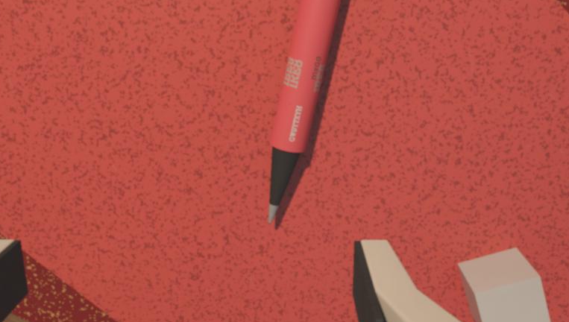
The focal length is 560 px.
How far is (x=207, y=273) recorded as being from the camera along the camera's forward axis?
30.4 centimetres

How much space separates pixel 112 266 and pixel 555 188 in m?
0.235

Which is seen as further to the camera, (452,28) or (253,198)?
(253,198)

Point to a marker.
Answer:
(301, 84)

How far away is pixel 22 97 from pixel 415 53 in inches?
7.62

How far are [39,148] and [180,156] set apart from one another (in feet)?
0.238

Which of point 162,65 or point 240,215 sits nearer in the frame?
point 162,65

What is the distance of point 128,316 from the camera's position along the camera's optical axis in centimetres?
31.3

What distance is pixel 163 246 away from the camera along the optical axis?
0.300 m

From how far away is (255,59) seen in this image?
27.0 centimetres

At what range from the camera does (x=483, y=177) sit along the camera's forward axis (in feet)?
0.929

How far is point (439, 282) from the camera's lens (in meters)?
0.301

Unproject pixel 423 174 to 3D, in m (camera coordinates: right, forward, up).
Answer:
(0.070, 0.284, -0.007)

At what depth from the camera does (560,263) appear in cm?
29.6

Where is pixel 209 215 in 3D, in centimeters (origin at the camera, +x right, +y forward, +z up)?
(-4.0, 29.4, -2.8)

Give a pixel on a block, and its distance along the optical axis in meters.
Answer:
[505, 297], 0.268 meters

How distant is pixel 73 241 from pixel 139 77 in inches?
3.87

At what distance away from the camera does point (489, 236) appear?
29.3 centimetres
